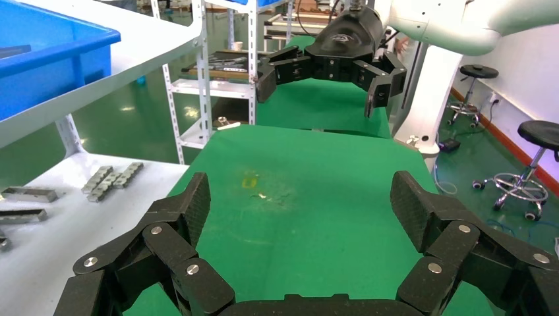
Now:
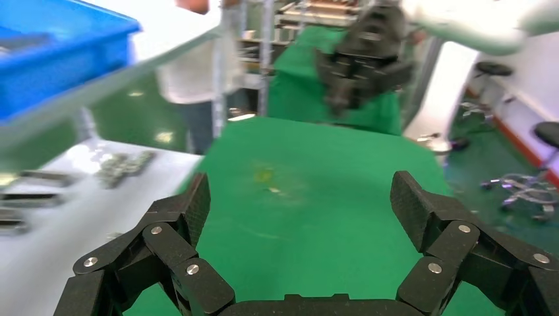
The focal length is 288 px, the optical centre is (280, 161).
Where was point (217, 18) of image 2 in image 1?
[198, 28]
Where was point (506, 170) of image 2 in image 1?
[497, 170]
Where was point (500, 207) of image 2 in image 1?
[493, 206]
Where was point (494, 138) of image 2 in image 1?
[483, 139]
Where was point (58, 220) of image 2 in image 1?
[44, 236]
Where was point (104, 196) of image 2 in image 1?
[91, 210]
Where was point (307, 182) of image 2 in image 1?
[296, 187]
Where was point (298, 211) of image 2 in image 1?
[287, 216]
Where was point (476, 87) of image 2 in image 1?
[463, 89]
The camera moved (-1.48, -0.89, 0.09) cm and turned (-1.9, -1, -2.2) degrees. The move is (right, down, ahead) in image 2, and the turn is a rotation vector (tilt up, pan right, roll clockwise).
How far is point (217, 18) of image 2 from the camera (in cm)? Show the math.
In image 1: (198, 28)
Lens distortion: small
With the camera's turn undone = (198, 28) rotated by (1.9, 1, 2.2) degrees = (208, 14)
Shift in x = 208 - 217 = -9 px, too small to triangulate
Estimated depth ≈ 64.2 cm
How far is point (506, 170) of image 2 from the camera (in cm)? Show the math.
In image 1: (497, 170)
Lens distortion: small
With the camera's turn undone = (497, 170) rotated by (1.9, 1, 2.2) degrees = (504, 169)
Shift in x = 504 - 506 = -2 px, too small to triangulate
Estimated depth ≈ 224.2 cm
